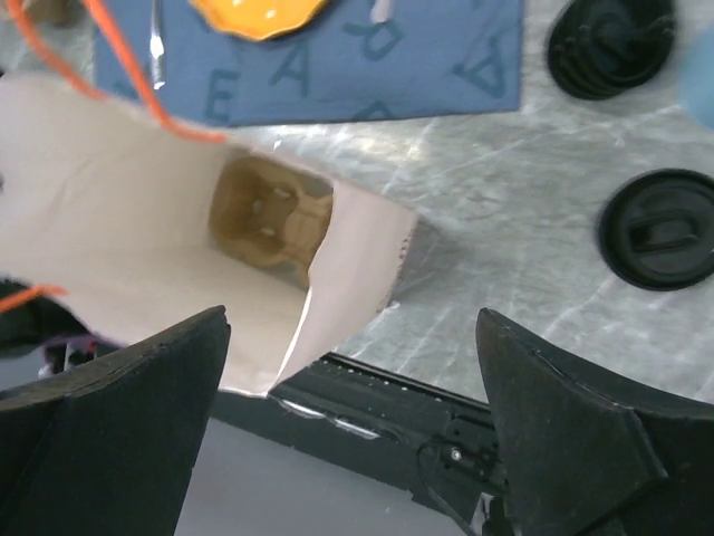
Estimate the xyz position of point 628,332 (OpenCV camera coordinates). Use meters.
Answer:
(0.250, 0.063, 0.412)

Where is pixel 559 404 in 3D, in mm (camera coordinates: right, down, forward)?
(38, 28, 86)

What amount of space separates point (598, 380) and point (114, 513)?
99 mm

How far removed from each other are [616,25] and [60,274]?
0.460 meters

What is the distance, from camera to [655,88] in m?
0.389

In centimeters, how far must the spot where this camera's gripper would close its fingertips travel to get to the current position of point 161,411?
6.5

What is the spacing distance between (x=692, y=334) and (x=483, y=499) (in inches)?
10.24

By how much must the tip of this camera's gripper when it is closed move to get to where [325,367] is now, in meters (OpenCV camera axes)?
(-0.041, 0.098, 0.349)

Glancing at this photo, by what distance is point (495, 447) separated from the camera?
0.449 m

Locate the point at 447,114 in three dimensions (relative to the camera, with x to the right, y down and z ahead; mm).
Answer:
(82, -151, 437)

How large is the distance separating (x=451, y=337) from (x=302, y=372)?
17.5cm

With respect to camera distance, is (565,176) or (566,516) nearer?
(566,516)

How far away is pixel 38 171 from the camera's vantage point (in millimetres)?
288

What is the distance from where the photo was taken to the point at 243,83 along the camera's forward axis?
491mm

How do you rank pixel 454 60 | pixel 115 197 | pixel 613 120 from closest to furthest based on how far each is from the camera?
pixel 115 197 < pixel 613 120 < pixel 454 60

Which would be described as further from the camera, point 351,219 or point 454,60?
point 454,60

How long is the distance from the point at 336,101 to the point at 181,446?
415 mm

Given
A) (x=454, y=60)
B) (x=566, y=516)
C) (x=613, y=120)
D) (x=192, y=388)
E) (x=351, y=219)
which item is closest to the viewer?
(x=566, y=516)

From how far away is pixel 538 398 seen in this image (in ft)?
0.317

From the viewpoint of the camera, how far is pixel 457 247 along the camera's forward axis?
17.64 inches

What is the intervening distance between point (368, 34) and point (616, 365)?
1.350 ft

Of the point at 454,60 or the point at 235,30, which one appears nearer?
the point at 454,60

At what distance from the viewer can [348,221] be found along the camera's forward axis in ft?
0.781

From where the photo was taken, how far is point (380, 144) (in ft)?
1.508

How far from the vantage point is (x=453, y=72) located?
43.0 centimetres

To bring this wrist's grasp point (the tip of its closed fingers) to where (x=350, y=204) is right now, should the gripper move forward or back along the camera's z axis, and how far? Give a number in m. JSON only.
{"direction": "forward", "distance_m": 0.086}

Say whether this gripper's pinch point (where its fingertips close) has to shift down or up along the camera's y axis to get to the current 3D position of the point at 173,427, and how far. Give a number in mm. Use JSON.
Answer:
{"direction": "down", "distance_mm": 22}
